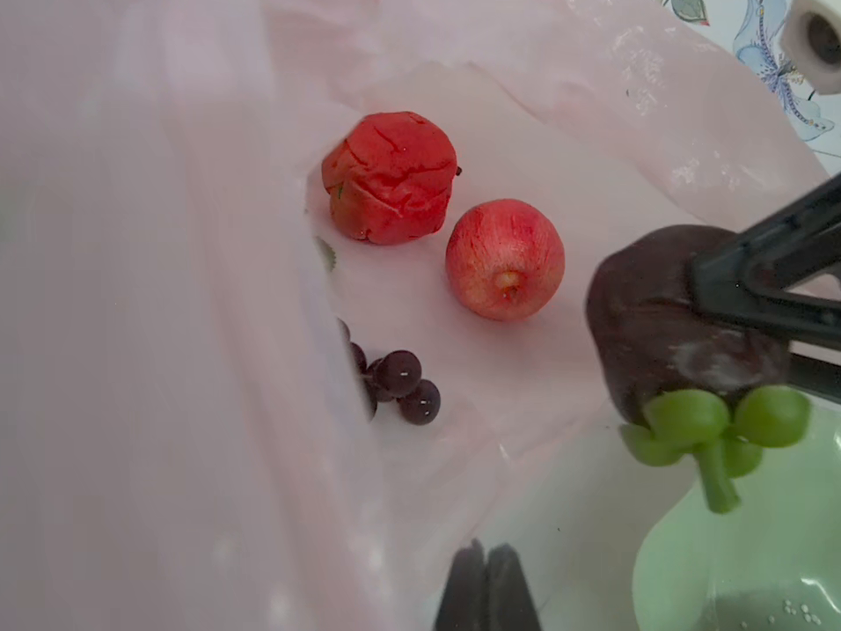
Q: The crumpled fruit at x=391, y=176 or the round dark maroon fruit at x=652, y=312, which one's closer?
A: the round dark maroon fruit
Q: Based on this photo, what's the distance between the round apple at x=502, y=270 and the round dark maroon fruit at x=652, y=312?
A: 14.2 centimetres
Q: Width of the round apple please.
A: 6.1 centimetres
